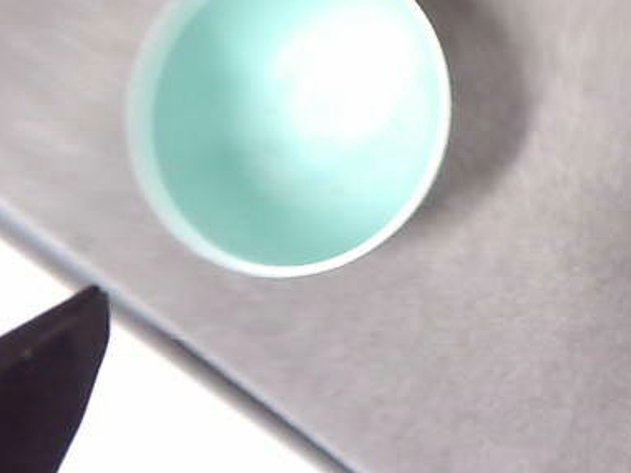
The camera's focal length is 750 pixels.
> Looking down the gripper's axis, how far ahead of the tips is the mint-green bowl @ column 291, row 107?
207 mm
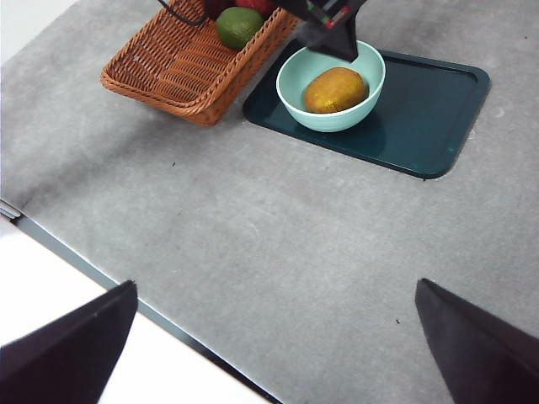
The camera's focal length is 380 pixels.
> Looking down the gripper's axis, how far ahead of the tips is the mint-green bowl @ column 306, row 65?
381 mm
